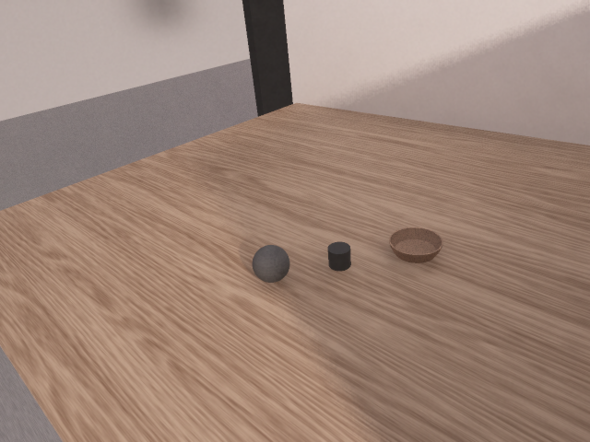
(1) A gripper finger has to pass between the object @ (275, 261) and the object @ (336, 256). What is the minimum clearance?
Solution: 4.0cm.
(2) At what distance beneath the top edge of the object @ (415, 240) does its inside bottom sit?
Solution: 1.2cm.
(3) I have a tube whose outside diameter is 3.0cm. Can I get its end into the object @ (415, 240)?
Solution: Yes.
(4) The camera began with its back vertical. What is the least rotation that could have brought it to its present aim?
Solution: 29 deg.
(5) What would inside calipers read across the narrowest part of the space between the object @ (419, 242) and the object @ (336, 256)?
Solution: 4.3cm.
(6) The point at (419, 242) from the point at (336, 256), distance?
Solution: 10.1cm.
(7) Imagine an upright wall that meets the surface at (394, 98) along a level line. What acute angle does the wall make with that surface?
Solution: 0 deg.
